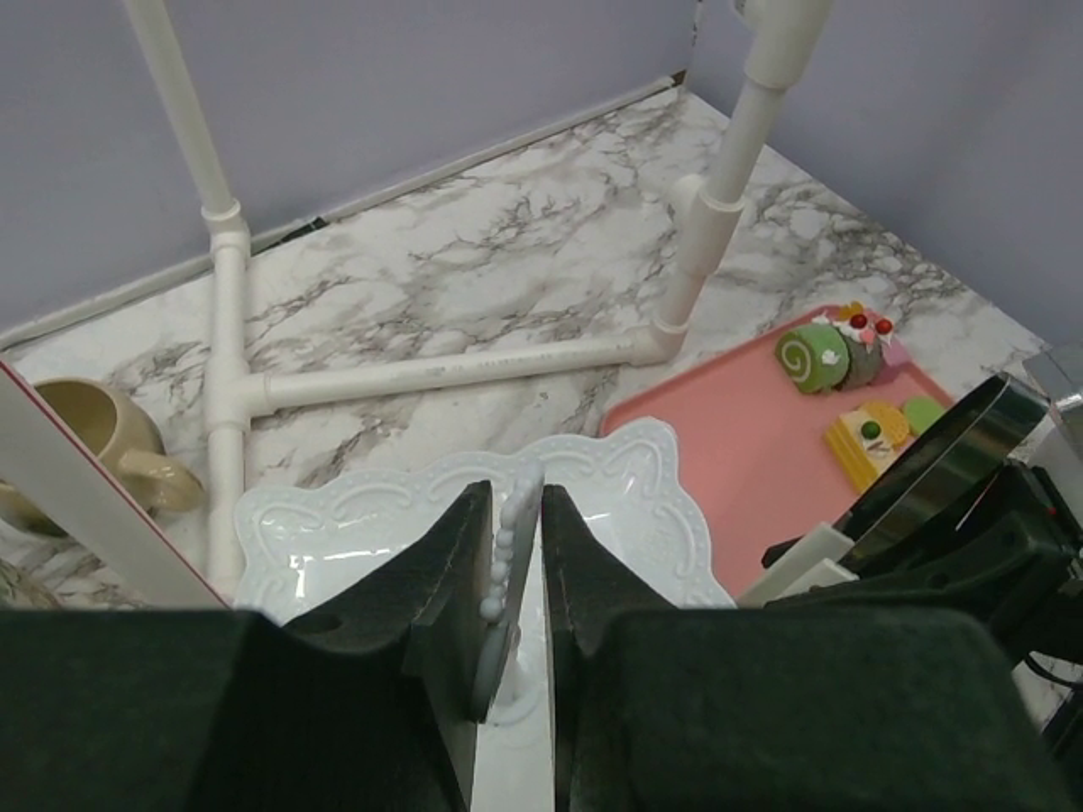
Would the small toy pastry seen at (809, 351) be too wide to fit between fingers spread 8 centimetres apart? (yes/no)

No.

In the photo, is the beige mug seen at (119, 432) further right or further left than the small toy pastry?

left

